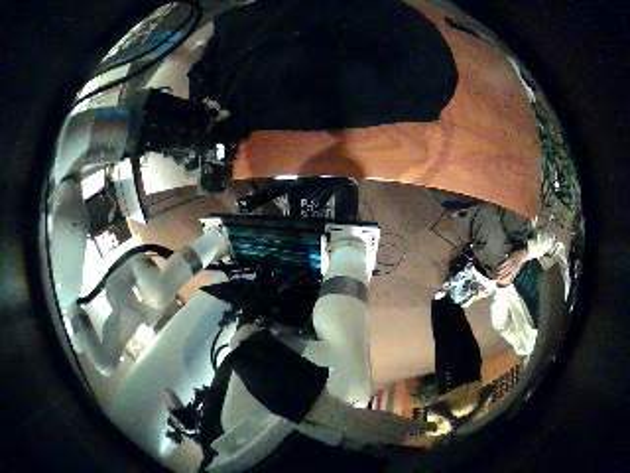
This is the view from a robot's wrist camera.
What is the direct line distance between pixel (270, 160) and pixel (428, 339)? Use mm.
2595mm.
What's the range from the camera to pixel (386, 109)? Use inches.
6in.
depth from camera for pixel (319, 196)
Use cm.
45cm.
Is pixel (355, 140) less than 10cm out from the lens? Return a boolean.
False
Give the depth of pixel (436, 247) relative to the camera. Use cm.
92cm.
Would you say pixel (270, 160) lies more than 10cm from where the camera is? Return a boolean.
True
